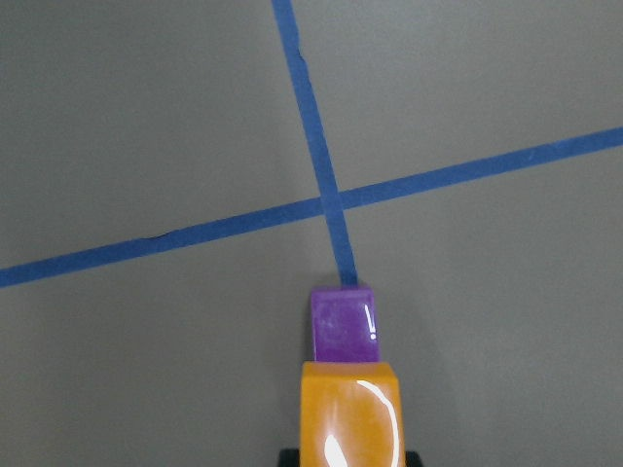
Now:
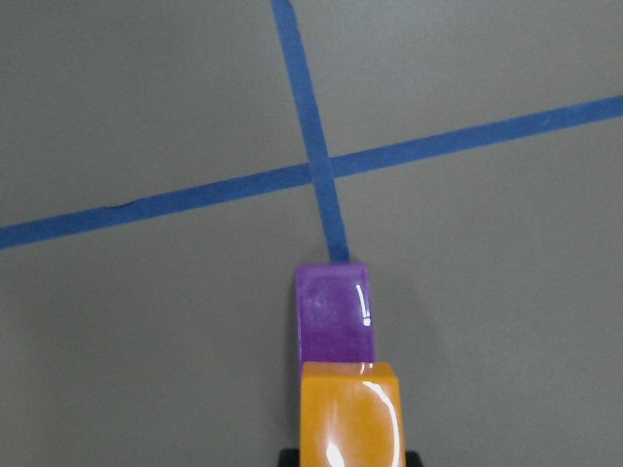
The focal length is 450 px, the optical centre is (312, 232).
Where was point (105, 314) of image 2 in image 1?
[144, 332]
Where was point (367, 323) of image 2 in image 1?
[373, 338]
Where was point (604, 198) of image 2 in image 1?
[585, 224]
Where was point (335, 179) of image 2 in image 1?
[344, 211]
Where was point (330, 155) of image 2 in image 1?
[339, 189]
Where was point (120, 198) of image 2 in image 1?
[156, 230]
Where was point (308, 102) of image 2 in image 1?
[319, 144]
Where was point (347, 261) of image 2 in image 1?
[355, 285]
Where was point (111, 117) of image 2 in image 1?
[148, 159]
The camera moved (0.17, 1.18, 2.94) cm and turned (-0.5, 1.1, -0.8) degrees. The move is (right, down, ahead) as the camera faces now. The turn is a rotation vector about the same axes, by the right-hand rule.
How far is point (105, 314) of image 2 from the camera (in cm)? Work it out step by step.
Match in image 1: (144, 332)
Lens distortion: small
With the camera's turn undone = (144, 332) rotated by (0.5, -1.1, 0.8) degrees = (133, 326)
Parallax in x = 133 - 105 = 28 px
Pixels from centre = 133 - 312 = -179 px
Depth = (focal length · move right - pixels from centre · move ahead) / parallax = (450 · 0.17 - (-179) · 2.94) / 28 = (76.5 - (-526.26)) / 28 = 602.76 / 28 = 21.5 cm
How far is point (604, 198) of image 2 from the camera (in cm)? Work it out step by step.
Match in image 1: (585, 224)
Lens distortion: small
With the camera's turn undone = (585, 224) rotated by (0.5, -1.1, 0.8) degrees = (573, 224)
Parallax in x = 573 - 604 = -31 px
Pixels from centre = 573 - 312 = 261 px
Depth = (focal length · move right - pixels from centre · move ahead) / parallax = (450 · 0.17 - 261 · 2.94) / (-31) = (76.5 - 767.34) / (-31) = -690.84 / (-31) = 22.3 cm
